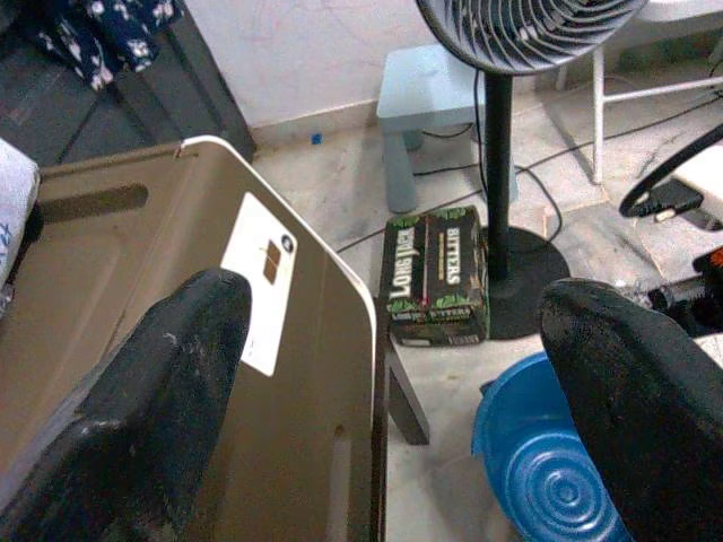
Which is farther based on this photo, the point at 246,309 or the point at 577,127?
the point at 577,127

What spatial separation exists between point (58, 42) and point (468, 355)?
898 millimetres

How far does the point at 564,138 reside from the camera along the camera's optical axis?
1.182 metres

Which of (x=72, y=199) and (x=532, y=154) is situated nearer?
(x=72, y=199)

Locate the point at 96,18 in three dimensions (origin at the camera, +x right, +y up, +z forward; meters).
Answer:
(-0.419, 0.401, 0.715)

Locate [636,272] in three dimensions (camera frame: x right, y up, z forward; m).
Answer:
(0.552, 0.001, 0.917)

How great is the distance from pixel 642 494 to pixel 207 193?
23.1 centimetres

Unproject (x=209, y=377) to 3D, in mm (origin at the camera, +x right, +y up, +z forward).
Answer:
(-26, -18, 78)

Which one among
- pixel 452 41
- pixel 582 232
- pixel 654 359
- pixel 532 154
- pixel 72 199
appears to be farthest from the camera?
pixel 532 154

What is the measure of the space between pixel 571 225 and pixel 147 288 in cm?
99.3

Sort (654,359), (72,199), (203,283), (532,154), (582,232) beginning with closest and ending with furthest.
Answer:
(654,359), (203,283), (72,199), (582,232), (532,154)

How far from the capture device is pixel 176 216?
23.2 centimetres

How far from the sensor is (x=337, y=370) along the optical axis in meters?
0.306

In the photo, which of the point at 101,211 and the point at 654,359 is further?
the point at 101,211

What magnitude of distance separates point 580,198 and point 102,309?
106.8 centimetres

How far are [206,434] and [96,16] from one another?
33.93 inches

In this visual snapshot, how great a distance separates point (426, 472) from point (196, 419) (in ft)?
2.662

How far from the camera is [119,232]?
0.261 m

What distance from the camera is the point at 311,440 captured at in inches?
10.30

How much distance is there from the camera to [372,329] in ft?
1.245

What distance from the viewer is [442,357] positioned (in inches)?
36.15

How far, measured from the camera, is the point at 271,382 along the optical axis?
24.5 centimetres

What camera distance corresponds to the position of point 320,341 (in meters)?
0.297
